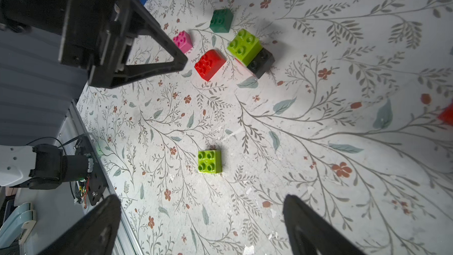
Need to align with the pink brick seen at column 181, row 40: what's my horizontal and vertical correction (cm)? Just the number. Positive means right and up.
(-4.8, 4.9)
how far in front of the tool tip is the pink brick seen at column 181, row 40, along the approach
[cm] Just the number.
30.4
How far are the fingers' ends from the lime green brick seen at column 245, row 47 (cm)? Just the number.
17.8
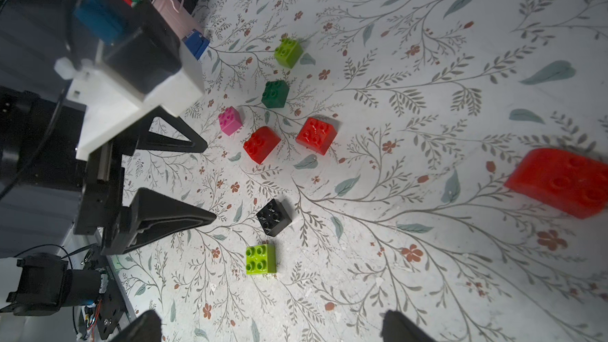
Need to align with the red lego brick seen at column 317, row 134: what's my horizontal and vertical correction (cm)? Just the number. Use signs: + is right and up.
(5.1, 2.2)
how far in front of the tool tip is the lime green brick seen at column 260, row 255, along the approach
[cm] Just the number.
15.4
